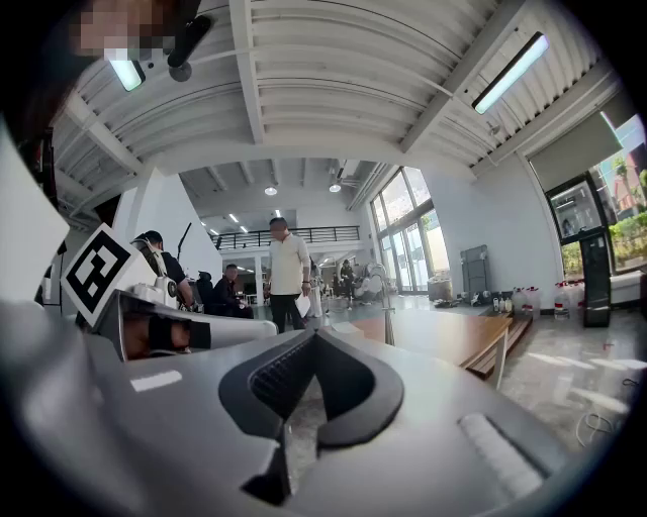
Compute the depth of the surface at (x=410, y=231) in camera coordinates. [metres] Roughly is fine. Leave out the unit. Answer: 4.9
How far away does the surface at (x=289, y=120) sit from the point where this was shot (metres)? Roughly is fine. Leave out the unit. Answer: 1.4
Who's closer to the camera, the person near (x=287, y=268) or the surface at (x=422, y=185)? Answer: person near (x=287, y=268)
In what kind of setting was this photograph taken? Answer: It was taken inside a spacious, workshop-like building.
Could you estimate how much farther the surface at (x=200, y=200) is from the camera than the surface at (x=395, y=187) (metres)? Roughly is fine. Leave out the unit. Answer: 1.5
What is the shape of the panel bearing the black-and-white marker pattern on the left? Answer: Square, tilted like a diamond
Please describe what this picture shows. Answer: A wide-angle view past a gripper with dark, curved jaws shows several people in a bright indoor space with a wooden-topped table, large windows and a white beamed ceiling.
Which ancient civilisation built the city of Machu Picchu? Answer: Machu Picchu was built by the Inca civilisation.
